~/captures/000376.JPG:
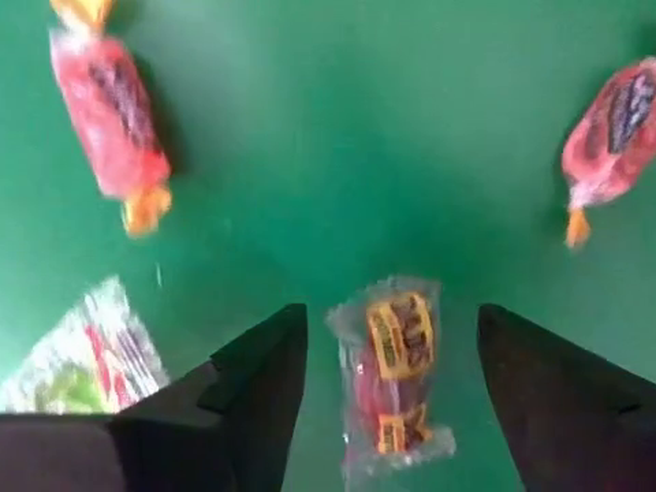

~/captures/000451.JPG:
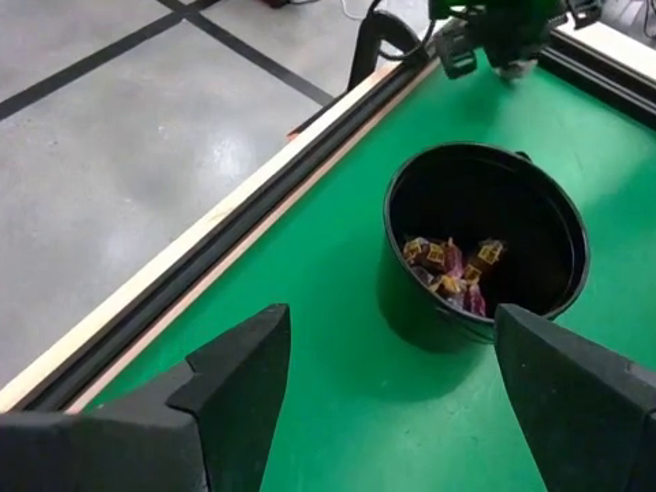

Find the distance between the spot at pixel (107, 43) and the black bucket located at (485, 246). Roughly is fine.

Around 187 centimetres.

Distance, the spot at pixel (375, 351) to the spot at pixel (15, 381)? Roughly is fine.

That's roughly 26 centimetres.

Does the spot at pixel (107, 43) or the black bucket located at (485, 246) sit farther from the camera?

The spot at pixel (107, 43), I'd say.

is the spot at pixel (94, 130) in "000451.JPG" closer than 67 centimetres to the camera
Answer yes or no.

no

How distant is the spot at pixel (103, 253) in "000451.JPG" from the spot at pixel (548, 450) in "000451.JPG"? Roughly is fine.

My estimate is 140 centimetres.

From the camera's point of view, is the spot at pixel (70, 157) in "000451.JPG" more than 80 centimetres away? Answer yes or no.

yes

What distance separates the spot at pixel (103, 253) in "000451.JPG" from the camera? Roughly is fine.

131 centimetres or so.

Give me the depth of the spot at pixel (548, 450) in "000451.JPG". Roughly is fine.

8 centimetres from the camera.

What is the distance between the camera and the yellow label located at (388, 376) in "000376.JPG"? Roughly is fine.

That's 11 centimetres.

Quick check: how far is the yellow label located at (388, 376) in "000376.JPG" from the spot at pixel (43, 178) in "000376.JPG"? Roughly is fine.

About 10 centimetres apart.

